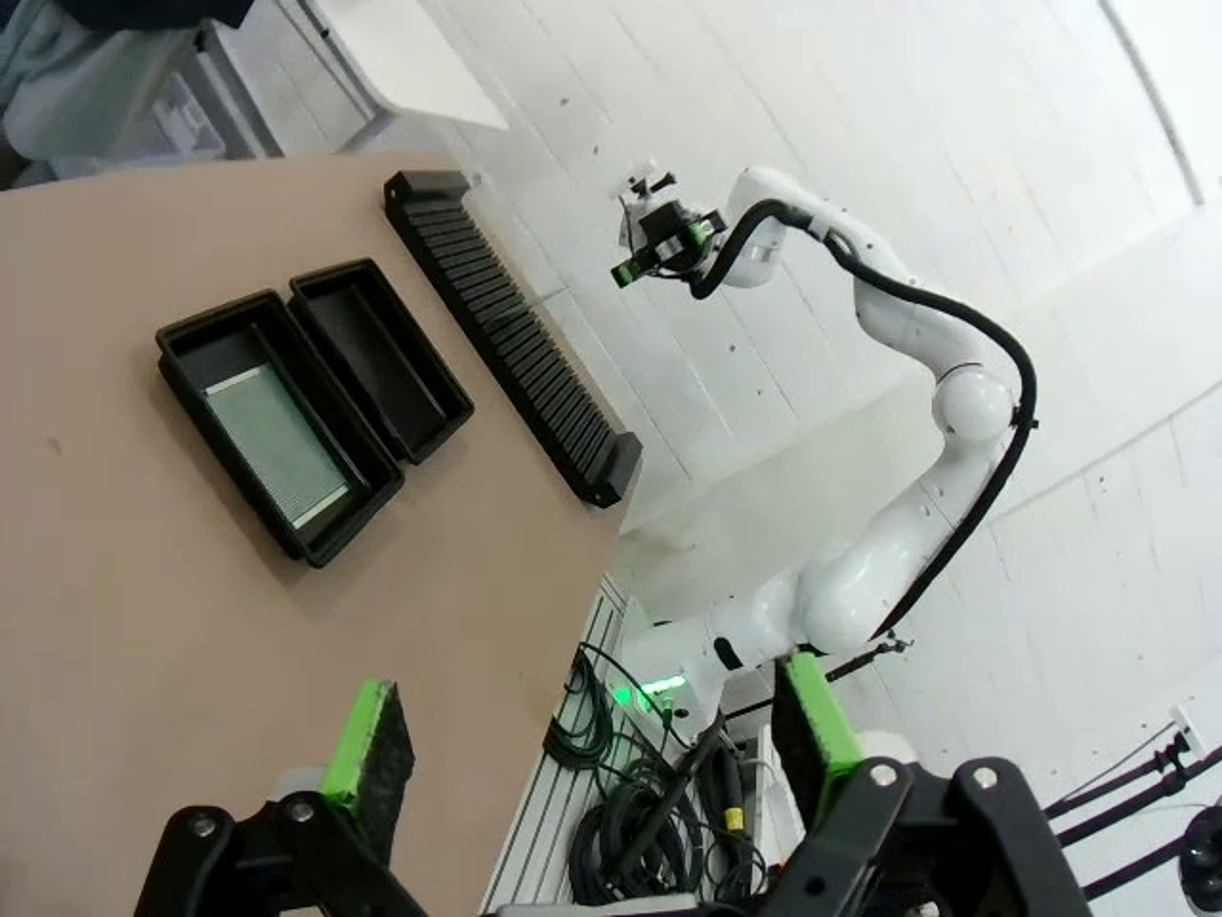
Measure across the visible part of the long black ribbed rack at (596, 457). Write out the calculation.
Physical span ~ 46.1 cm
Edges: (410, 174), (624, 495)
Span in the image = sqrt((624 - 410)**2 + (495 - 174)**2) = 386 px
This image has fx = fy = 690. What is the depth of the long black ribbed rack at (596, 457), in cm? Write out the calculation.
Distance from the camera = focal length * physical span / span in the image = 690 * 46.1 / 386 = 82.4 cm
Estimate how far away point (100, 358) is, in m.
0.34
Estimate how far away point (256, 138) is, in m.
2.02
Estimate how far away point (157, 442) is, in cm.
36.5
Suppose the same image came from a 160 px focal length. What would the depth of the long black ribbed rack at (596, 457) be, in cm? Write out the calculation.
Distance from the camera = focal length * physical span / span in the image = 160 * 46.1 / 386 = 19.1 cm
